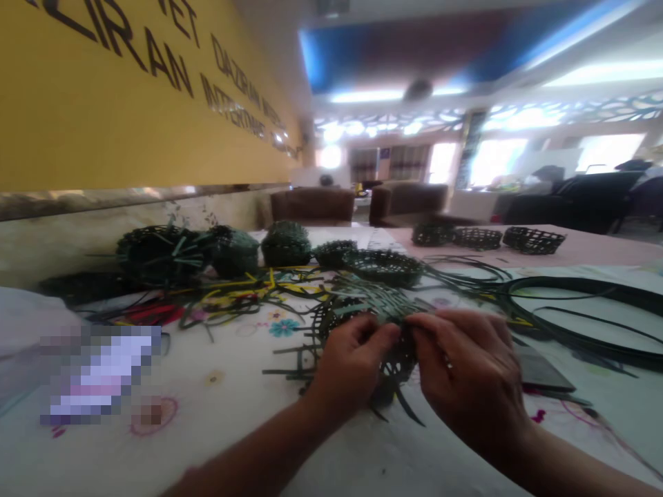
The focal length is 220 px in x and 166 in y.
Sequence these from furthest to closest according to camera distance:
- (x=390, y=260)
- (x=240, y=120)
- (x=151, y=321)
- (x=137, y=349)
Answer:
1. (x=240, y=120)
2. (x=390, y=260)
3. (x=151, y=321)
4. (x=137, y=349)

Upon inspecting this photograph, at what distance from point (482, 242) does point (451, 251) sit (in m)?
0.16

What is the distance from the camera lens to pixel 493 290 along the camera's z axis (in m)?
0.57

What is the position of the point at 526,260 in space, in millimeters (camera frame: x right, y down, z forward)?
(666, 58, 796)

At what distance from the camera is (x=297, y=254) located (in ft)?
2.33

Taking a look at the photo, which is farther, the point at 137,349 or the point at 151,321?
the point at 151,321

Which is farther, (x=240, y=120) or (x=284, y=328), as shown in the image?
(x=240, y=120)

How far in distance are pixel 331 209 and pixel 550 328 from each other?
1.61 metres

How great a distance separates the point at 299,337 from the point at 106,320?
1.473 feet

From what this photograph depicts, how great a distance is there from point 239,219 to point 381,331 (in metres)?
1.68

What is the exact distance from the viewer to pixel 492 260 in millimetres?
785

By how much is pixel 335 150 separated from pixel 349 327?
18.137 feet

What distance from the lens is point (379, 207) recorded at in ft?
5.96

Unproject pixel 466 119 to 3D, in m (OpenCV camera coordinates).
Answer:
(2.696, -3.449, 4.664)

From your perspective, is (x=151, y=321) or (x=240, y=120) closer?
(x=151, y=321)

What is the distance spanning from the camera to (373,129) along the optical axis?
4523 millimetres

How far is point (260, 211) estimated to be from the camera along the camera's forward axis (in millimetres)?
2024

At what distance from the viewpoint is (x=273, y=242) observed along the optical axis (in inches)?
26.92

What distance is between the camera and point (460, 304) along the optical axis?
513mm

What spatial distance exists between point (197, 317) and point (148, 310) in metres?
0.14

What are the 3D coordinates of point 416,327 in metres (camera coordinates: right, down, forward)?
(0.081, 0.101, 0.212)

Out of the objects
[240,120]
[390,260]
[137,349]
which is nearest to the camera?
[137,349]

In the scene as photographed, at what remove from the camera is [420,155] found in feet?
18.08
